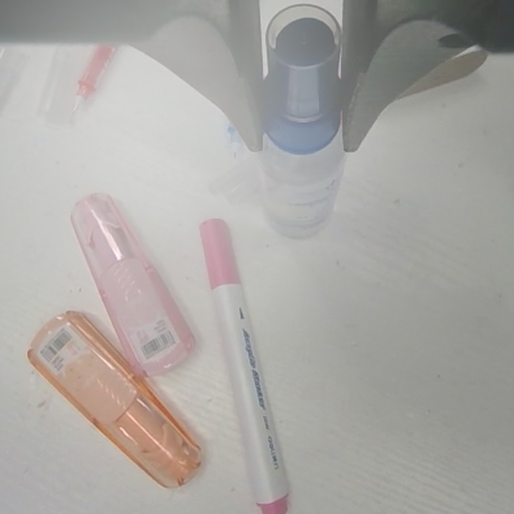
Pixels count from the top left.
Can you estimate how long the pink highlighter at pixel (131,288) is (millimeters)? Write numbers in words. eighty-five millimetres
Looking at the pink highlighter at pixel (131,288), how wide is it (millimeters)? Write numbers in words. twenty-five millimetres
